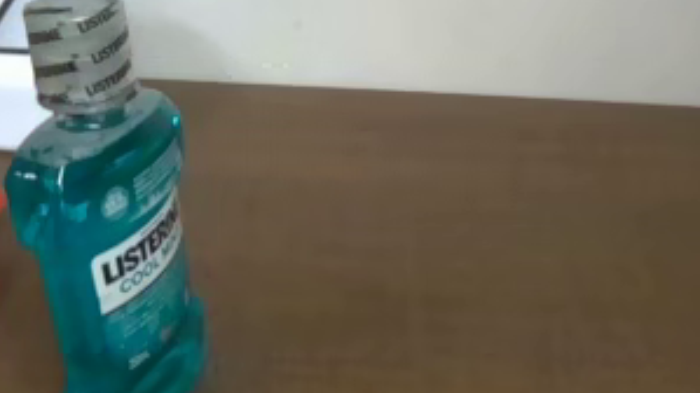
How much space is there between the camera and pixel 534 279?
41.0 centimetres

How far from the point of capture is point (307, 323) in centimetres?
37.6

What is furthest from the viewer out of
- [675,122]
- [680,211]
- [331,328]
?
[675,122]

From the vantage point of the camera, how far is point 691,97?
2.026ft

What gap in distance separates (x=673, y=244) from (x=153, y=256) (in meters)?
0.308

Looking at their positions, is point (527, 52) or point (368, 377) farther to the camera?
point (527, 52)

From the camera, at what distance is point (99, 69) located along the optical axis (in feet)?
0.801

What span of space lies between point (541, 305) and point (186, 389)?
0.183 m

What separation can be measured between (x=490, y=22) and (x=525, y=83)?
6.1 cm

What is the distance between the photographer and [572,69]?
2.017ft

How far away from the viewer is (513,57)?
2.016 ft

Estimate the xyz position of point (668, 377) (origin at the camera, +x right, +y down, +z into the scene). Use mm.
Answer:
(146, 83, 348)

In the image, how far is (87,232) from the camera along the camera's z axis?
0.252 meters

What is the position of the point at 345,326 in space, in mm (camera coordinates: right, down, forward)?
(-2, 64, 375)

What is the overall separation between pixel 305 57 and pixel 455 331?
32.8 centimetres

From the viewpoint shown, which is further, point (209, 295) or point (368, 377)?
point (209, 295)

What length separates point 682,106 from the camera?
616mm

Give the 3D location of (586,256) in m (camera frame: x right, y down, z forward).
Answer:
(0.135, 0.034, 0.431)

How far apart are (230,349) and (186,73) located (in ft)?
1.146

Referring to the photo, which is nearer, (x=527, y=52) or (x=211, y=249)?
(x=211, y=249)

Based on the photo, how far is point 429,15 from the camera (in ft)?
1.977

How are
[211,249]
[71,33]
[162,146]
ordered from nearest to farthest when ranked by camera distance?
[71,33], [162,146], [211,249]
